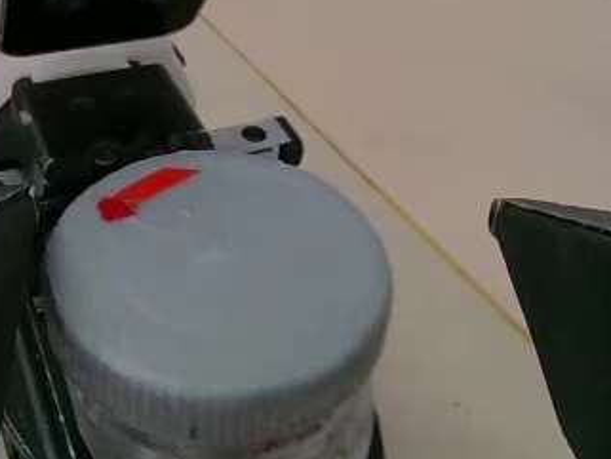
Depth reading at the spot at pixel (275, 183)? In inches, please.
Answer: 4.6 inches
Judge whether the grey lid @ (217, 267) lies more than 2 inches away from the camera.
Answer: Yes
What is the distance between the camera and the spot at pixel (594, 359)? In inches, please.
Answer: 3.4 inches
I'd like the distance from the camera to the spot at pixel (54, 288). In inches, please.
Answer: 3.9 inches
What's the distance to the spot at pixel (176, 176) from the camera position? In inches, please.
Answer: 4.8 inches
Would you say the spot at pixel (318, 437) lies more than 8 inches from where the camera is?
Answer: No
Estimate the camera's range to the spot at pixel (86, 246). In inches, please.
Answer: 4.0 inches
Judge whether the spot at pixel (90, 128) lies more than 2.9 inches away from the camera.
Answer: Yes
